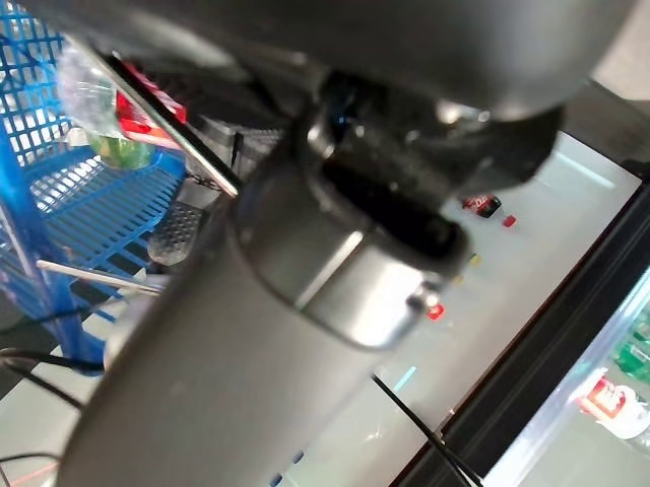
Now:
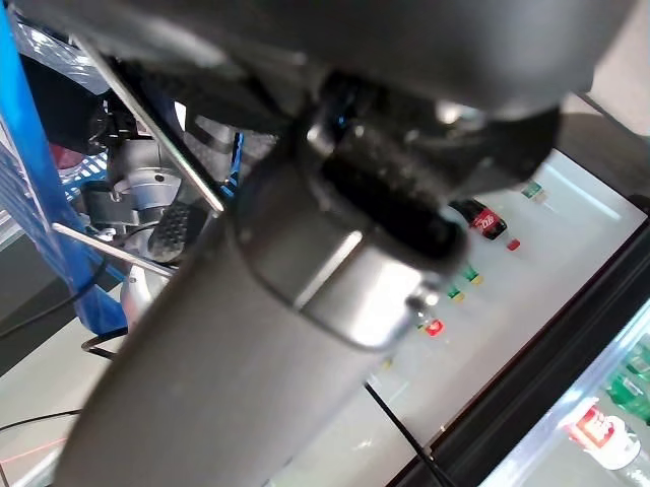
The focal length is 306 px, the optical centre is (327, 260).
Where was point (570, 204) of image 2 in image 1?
[563, 176]
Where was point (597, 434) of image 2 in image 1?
[609, 405]
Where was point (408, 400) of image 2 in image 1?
[415, 386]
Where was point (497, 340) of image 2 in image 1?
[499, 319]
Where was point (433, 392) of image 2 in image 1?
[439, 376]
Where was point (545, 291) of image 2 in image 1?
[545, 266]
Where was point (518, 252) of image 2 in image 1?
[514, 228]
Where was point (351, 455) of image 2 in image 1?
[363, 446]
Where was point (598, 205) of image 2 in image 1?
[592, 174]
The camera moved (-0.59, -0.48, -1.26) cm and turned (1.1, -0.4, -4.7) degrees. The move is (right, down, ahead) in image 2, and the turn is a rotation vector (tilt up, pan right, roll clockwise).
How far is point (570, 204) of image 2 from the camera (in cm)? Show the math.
In image 1: (563, 176)
Lens distortion: small
Corrected for the turn = (563, 176) rotated by (-1.1, 0.4, 4.7) degrees = (571, 202)
Disparity in y = 202 - 204 = -2 px, too small to triangulate
Estimated depth ≈ 78.2 cm
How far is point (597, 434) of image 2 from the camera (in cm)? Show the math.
In image 1: (609, 405)
Lens distortion: small
Corrected for the turn = (609, 405) rotated by (-1.1, 0.4, 4.7) degrees = (603, 436)
Disparity in x = 603 - 597 = 6 px, too small to triangulate
Estimated depth ≈ 44.5 cm
